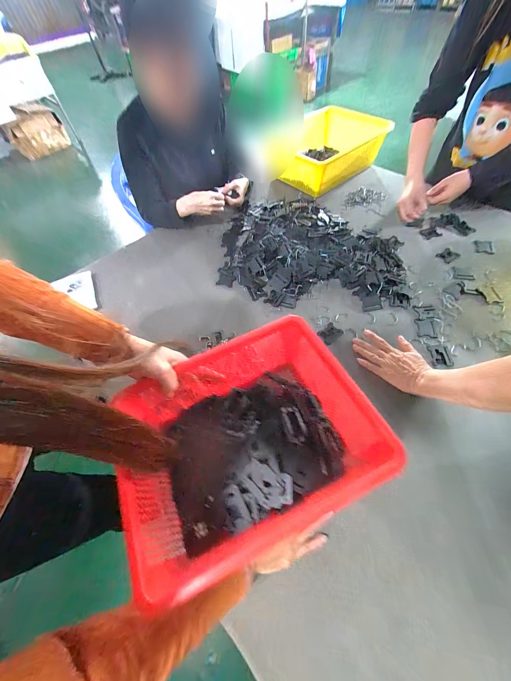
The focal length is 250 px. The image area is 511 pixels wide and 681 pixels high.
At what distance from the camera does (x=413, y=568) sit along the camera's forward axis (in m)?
0.376

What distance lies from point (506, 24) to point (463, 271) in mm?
563

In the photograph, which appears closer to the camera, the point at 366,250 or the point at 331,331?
the point at 331,331

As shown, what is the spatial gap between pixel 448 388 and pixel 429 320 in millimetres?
251

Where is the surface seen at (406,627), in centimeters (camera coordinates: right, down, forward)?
(20.0, 38.0, 33.5)

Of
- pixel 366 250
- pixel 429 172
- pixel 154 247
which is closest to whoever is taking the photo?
pixel 366 250

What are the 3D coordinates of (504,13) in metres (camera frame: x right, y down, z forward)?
(0.566, -0.743, 0.574)

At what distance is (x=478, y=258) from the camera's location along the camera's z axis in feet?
2.348

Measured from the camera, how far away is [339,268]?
0.694 m

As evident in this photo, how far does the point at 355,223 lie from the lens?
2.691 ft

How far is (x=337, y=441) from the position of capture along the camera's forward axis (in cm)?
37.2

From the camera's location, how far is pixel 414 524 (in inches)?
16.25

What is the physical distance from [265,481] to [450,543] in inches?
12.58

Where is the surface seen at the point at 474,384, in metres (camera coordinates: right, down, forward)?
(0.312, 0.063, 0.361)

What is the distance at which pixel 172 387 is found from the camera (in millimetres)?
357

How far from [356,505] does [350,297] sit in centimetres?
46.4

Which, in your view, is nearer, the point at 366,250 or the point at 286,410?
the point at 286,410

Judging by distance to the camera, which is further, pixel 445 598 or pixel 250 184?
pixel 250 184

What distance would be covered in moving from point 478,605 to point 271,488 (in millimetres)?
322

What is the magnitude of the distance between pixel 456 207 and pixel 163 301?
3.373ft

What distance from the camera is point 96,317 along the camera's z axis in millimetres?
326

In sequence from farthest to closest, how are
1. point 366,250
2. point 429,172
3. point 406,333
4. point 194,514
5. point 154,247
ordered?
point 429,172, point 154,247, point 366,250, point 406,333, point 194,514

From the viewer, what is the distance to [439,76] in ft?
2.419
